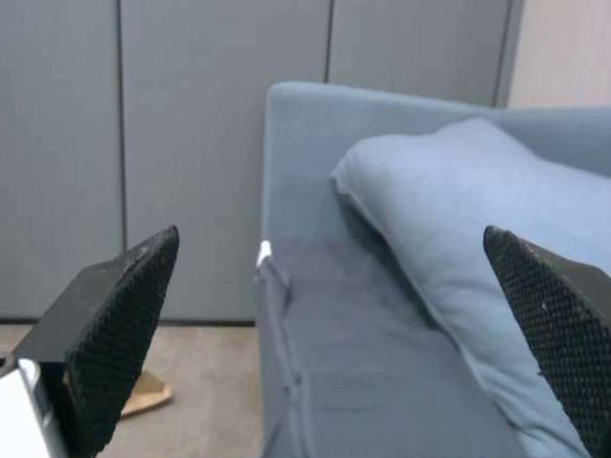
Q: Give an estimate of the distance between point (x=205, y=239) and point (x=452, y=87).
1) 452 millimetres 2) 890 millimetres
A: 2
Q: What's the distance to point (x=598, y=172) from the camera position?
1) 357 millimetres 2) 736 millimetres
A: 2
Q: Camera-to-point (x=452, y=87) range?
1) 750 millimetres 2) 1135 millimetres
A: 2
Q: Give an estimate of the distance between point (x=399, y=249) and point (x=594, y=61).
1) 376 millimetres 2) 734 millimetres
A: 2
